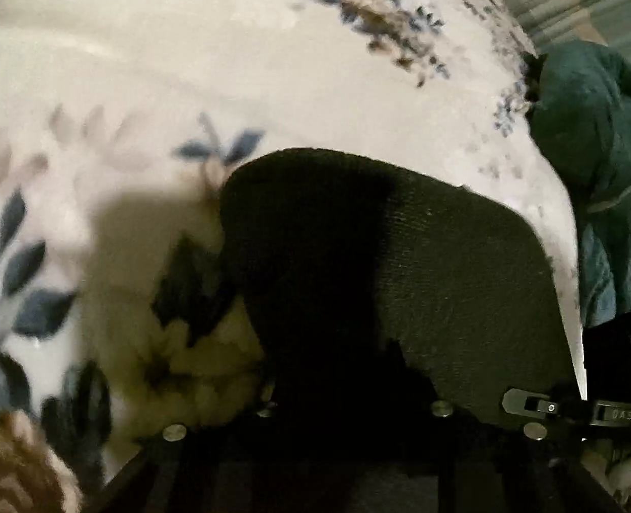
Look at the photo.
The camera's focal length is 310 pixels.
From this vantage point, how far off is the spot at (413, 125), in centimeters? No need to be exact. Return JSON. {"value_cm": 23}
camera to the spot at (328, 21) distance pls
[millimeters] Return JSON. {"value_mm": 206}
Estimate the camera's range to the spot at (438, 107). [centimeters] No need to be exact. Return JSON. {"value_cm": 25}
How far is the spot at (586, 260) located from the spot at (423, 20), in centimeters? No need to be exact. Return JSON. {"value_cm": 45}
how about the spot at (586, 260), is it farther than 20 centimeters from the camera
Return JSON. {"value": true}
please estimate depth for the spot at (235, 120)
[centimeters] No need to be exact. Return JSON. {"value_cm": 15}
